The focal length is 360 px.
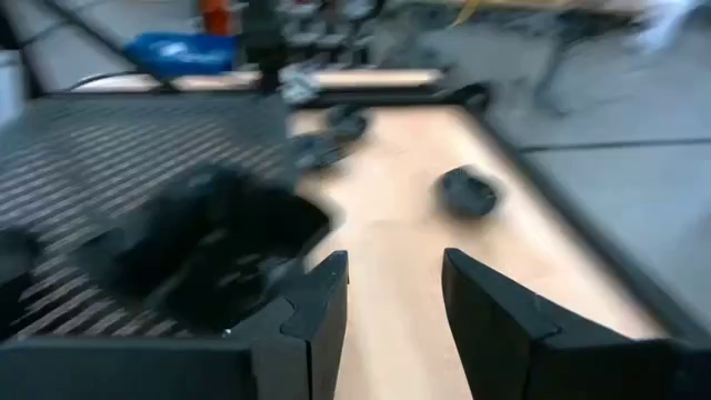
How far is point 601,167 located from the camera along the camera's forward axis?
90.27 inches

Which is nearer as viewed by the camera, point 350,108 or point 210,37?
point 350,108

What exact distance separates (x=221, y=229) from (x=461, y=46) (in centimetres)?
422.4

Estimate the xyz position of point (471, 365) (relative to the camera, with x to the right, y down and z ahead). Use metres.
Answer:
(0.026, 0.037, 0.083)

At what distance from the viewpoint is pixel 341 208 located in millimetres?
469

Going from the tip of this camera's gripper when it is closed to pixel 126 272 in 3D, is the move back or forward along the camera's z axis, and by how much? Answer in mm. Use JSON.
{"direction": "forward", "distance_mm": 65}

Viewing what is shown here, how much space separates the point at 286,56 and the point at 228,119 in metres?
0.320

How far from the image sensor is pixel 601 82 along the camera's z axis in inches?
135.15

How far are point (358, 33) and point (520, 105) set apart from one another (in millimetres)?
1517

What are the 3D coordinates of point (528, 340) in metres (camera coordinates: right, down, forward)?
(0.028, 0.023, 0.059)

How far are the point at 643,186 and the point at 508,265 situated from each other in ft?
7.691

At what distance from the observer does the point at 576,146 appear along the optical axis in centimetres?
247.3

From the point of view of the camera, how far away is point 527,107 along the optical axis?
2910mm

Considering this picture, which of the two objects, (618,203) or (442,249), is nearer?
(442,249)

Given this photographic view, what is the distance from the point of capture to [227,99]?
1.164ft

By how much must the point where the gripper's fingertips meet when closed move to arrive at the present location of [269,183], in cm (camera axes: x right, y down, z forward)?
(-7.2, -3.1, 14.2)

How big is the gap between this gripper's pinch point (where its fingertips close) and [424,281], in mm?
293

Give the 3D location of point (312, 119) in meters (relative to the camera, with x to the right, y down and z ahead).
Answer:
(-0.080, -0.148, 0.649)

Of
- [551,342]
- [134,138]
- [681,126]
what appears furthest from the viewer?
[681,126]

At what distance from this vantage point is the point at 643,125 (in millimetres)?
2807

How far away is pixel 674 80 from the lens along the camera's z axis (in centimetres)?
365.1

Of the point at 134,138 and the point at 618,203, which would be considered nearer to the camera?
the point at 134,138

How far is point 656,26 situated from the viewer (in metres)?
4.075

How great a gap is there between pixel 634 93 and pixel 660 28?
1513 millimetres

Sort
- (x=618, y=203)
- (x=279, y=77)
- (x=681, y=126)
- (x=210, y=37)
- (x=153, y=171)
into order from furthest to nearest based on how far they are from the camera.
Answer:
(x=681, y=126) → (x=210, y=37) → (x=618, y=203) → (x=279, y=77) → (x=153, y=171)

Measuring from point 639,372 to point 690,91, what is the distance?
4.761 metres

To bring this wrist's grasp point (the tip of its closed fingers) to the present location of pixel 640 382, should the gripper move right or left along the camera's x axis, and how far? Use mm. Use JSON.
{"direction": "right", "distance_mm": 20}
